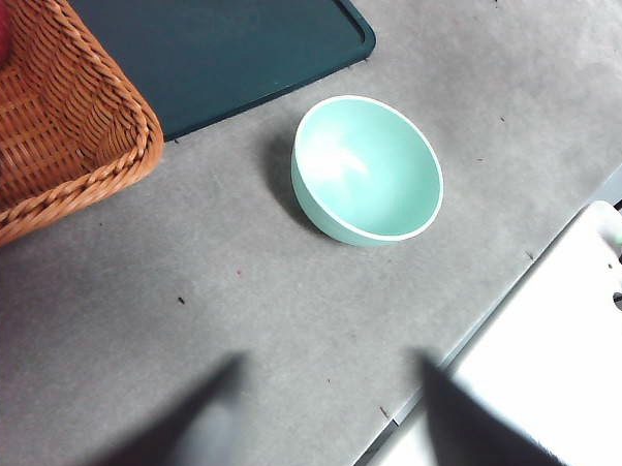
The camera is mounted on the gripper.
If this image were rotated 180 degrees, which side of the apple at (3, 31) would the gripper be on, left or right? Answer: Left
From the camera's perspective, should a hand pushing the apple sideways toward the gripper start on its left or right side? Answer: Left
